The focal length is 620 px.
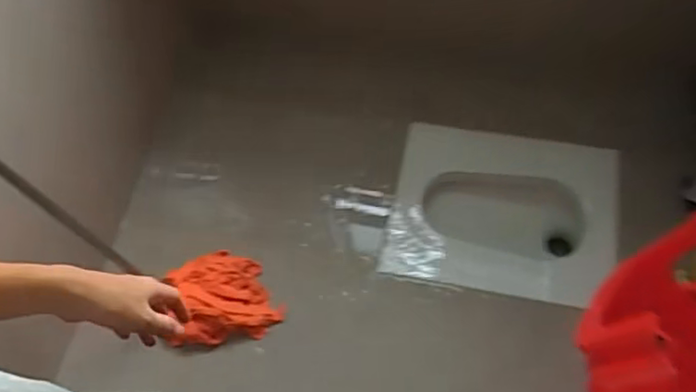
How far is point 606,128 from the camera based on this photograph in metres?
1.684

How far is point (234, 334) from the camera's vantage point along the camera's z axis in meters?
1.509

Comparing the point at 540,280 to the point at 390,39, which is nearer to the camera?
the point at 540,280

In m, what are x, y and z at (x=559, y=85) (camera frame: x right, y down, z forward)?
(0.600, -0.312, 1.752)

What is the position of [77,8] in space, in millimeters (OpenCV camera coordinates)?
(-909, -627, 2076)

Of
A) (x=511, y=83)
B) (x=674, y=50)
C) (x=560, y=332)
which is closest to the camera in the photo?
(x=560, y=332)

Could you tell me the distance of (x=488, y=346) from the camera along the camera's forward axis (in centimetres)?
146.4

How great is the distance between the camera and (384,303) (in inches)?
60.54

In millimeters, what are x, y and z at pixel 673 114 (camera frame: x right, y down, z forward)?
(837, -210, 1592)

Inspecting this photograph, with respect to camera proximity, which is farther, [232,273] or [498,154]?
[498,154]

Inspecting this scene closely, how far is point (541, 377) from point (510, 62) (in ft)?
2.943

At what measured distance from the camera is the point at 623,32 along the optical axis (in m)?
1.678

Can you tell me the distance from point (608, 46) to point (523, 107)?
27.6 cm

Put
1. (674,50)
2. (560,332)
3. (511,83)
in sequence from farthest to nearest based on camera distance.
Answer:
(511,83) → (674,50) → (560,332)

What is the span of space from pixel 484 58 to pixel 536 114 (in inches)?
8.91

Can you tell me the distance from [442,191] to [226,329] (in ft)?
2.339

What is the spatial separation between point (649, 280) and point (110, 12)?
5.938 ft

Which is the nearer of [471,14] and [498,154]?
[498,154]

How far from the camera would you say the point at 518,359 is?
1435mm

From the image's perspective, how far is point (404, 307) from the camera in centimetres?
152.7

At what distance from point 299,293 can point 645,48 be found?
1117mm

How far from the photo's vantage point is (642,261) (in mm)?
1021

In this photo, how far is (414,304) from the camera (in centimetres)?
152.5
